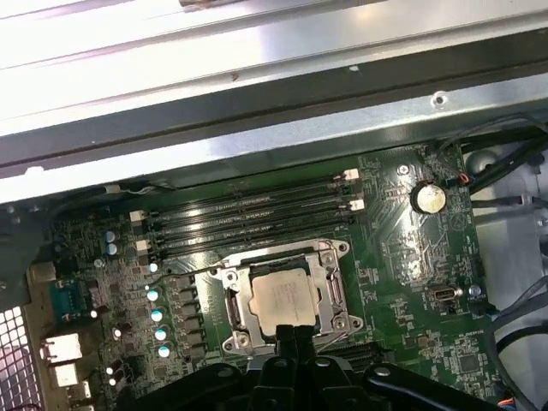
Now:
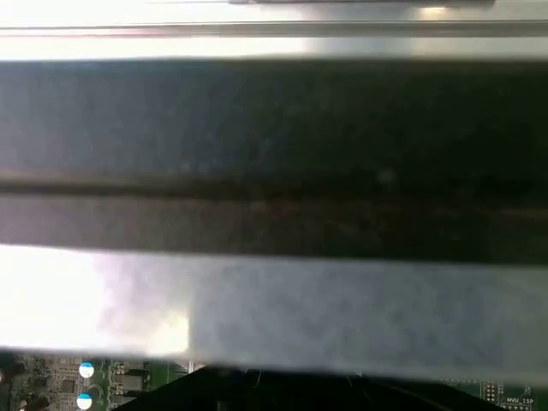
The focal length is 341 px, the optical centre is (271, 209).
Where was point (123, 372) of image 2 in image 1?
[178, 293]
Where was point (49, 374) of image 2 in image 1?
[125, 308]
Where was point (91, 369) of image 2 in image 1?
[155, 294]
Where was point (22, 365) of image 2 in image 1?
[104, 306]
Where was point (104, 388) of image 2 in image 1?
[167, 307]
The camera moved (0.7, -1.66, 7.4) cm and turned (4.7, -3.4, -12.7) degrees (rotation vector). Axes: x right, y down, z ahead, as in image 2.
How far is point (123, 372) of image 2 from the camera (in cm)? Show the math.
In image 1: (178, 293)
Lens distortion: small
Corrected for the turn = (178, 293) rotated by (-4.7, 3.4, 12.7) degrees = (178, 301)
Shift in y = 301 - 372 = -71 px
Pixels from centre = 301 - 209 = 92 px
Depth = (focal length * move down - pixels from centre * move ahead) / shift = (341 * (-1.66) - 92 * 7.4) / (-71) = (-566.06 - 680.8) / (-71) = -1246.86 / (-71) = 17.6 cm
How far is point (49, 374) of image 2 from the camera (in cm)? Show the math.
In image 1: (125, 308)
Lens distortion: small
Corrected for the turn = (125, 308) rotated by (-4.7, 3.4, 12.7) degrees = (124, 303)
Shift in x = 124 - 49 = 75 px
Pixels from centre = 124 - 271 = -147 px
Depth = (focal length * move right - pixels from centre * move ahead) / shift = (341 * 0.7 - (-147) * 7.4) / 75 = (238.7 - (-1087.8)) / 75 = 1326.5 / 75 = 17.7 cm
